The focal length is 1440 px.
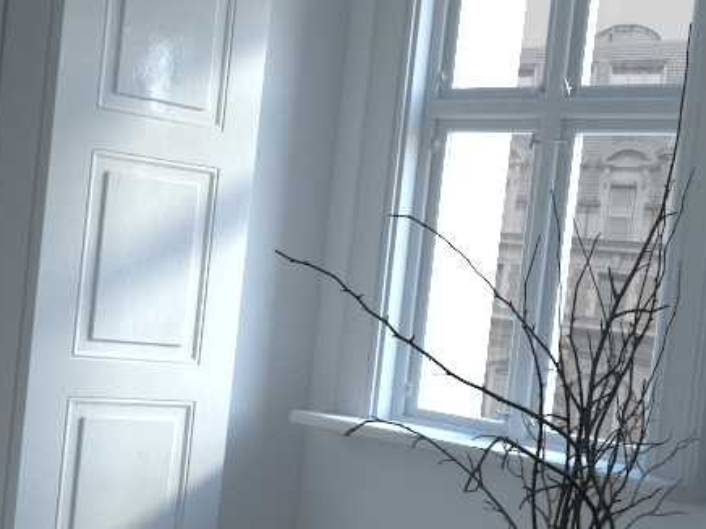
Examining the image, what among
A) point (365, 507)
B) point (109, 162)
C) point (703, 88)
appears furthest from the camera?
point (365, 507)

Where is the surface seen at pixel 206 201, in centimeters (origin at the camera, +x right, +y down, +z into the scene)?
(-44, -19, 443)

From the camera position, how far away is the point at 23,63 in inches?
168

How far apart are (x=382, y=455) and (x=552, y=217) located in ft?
3.23

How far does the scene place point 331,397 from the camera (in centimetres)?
489

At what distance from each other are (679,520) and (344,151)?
1.79 meters

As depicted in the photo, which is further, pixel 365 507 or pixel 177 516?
pixel 365 507

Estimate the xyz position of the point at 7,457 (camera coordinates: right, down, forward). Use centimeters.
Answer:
(-99, 56, 418)

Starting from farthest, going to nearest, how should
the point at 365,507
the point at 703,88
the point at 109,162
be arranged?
the point at 365,507, the point at 109,162, the point at 703,88

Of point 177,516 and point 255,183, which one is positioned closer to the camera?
point 177,516

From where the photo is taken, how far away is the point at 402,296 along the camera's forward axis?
15.5 ft

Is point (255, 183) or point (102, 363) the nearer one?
point (102, 363)

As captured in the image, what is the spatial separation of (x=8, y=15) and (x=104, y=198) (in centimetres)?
62

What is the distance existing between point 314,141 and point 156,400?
110cm

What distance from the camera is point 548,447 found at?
14.0ft

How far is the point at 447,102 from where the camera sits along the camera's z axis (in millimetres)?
4668

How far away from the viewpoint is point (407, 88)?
4.70 meters

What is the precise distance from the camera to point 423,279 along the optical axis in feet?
15.5

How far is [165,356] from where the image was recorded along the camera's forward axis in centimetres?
438

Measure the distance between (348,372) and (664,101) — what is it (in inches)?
54.9

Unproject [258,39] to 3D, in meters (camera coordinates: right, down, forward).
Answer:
(-0.29, -0.69, 4.50)

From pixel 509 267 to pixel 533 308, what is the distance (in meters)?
0.20

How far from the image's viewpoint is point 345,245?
4906mm
